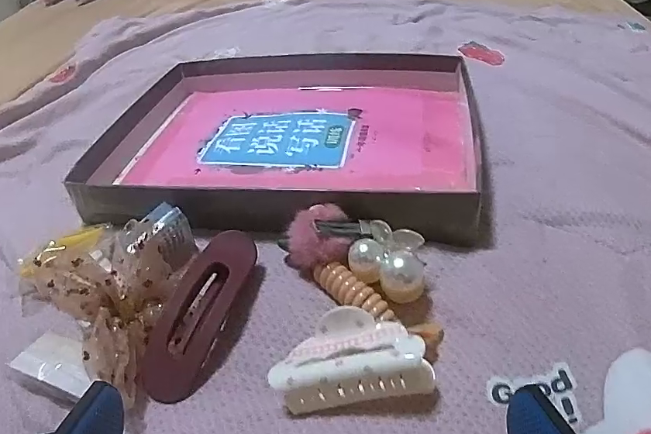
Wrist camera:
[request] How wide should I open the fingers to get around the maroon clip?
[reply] Best guess: 3.3 centimetres.
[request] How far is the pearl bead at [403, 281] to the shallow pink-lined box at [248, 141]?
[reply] Roughly 21.2 centimetres.
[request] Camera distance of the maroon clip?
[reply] Close to 25.5 centimetres.
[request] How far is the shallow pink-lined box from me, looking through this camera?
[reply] It's about 39.6 centimetres away.
